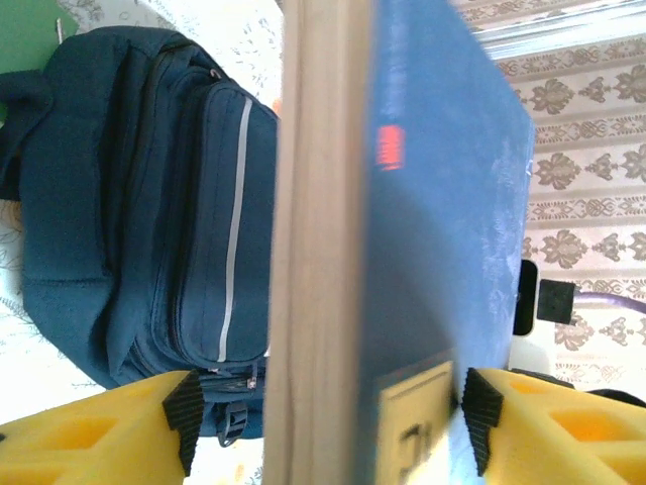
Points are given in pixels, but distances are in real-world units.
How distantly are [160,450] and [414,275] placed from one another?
0.059m

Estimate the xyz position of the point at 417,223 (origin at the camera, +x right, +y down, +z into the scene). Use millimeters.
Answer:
(19, -4, 80)

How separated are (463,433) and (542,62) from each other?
2.679 ft

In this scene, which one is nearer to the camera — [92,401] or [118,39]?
[92,401]

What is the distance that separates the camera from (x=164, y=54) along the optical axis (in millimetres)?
247

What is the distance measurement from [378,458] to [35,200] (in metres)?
0.220

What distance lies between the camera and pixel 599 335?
2.074 feet

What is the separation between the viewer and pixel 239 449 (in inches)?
17.58

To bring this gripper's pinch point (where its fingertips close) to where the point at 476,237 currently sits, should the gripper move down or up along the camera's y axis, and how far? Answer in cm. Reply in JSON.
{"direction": "up", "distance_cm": 3.6}

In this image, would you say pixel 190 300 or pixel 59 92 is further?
pixel 190 300

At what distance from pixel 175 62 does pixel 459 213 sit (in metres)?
0.232

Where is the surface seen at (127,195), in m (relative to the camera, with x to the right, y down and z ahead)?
(-0.115, -0.028, 0.226)

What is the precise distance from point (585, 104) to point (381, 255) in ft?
2.668

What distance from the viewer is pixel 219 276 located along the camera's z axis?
28.9 cm

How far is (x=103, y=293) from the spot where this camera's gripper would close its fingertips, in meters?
0.179

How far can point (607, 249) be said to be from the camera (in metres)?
0.667

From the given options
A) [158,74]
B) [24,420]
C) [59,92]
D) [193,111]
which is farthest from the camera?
[193,111]

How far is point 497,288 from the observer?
132 millimetres

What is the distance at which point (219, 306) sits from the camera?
289 millimetres

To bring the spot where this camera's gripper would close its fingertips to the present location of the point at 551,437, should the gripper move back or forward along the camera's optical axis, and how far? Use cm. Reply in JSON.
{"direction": "back", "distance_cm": 3.3}

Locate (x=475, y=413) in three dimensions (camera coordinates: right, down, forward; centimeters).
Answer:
(3.4, 3.8, 8.8)

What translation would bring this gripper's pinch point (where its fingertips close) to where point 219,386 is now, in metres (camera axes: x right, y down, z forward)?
(-0.092, 0.086, 0.235)

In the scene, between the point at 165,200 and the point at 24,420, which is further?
the point at 165,200

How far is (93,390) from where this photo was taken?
273 mm

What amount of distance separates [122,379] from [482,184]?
23.2 cm

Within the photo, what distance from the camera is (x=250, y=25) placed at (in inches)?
20.49

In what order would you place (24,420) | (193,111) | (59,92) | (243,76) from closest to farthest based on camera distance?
1. (24,420)
2. (59,92)
3. (193,111)
4. (243,76)
